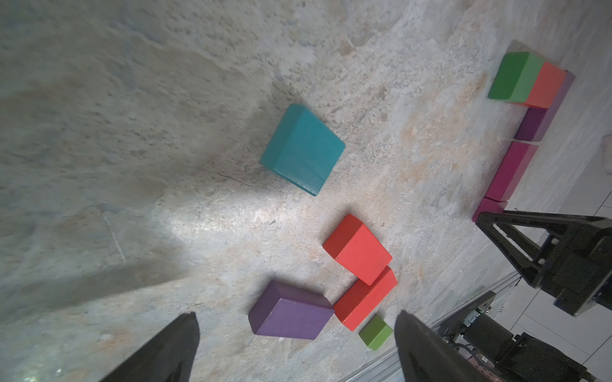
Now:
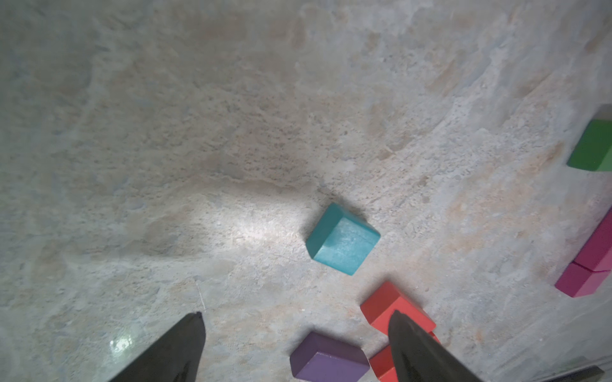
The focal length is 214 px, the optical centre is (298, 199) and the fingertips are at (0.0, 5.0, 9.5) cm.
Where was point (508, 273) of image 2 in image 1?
[444, 207]
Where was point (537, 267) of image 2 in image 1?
[463, 201]
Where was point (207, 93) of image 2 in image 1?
out of view
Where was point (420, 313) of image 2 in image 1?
[380, 244]
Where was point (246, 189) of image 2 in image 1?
[172, 64]
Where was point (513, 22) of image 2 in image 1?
out of view
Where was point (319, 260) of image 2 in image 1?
[279, 186]
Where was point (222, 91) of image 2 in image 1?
out of view
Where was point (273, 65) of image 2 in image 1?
out of view
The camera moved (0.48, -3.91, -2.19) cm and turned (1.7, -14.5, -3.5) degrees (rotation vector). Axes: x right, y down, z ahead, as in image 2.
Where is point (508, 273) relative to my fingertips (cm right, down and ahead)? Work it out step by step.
Match in image 1: (444, 207)
Lens distortion: small, but non-square pixels can throw off triangulation
Depth: about 19.4 cm
Right of the camera: about 19.2 cm
Down from the camera: about 6.3 cm
From the fingertips = (right, down, depth) - fingertips = (19.2, 6.3, 19.4) - (0.0, 5.0, 9.5) = (19.2, 1.3, 9.9) cm
Is that point where the fingertips would close? no
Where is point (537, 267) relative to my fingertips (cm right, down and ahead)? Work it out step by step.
Match in image 1: (463, 201)
Lens distortion: small, but non-square pixels can throw off triangulation
Depth: about 20.1 cm
Right of the camera: about 22.7 cm
Down from the camera: about 5.9 cm
From the fingertips = (right, down, depth) - fingertips = (22.7, 5.9, 20.1) - (0.0, 5.0, 9.5) = (22.7, 0.9, 10.6) cm
Is that point where the fingertips would close? no
